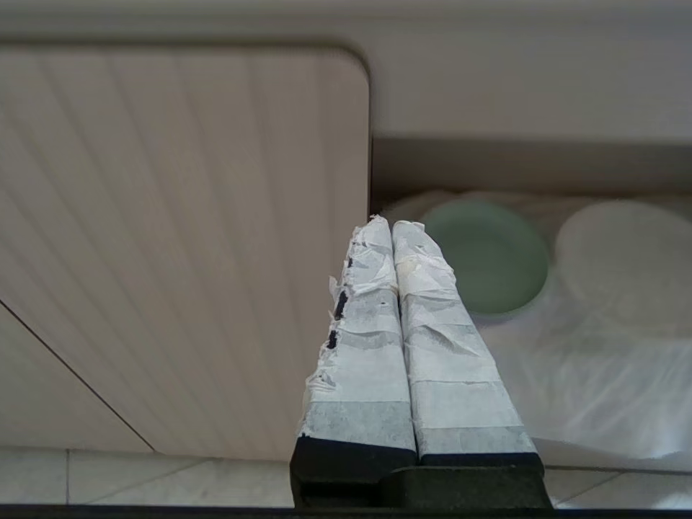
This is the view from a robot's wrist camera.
Prompt: How far back from the cabinet door at pixel (x=128, y=237) is the spot at (x=559, y=163) along the optical axis (meters)? Number only.
Response: 0.36

Prompt: Which is farther from the spot the photo was taken from, the spot at (x=160, y=132) or the spot at (x=518, y=334)?
Response: spot at (x=518, y=334)

Prompt: Camera-to-spot at (x=473, y=295) range (meters)? Number only.
Response: 0.62

Prompt: Please tell me the depth of the spot at (x=634, y=238) as seen from the camera. In meters, please. Number only.
Response: 0.69

Prompt: Out of the spot at (x=97, y=202) and the spot at (x=670, y=435), which one is the farther away?
Response: spot at (x=670, y=435)

Prompt: How much distance lies between the cabinet door at pixel (x=128, y=237) and the spot at (x=670, y=435), point to point (meters)? Number only.
Response: 0.75

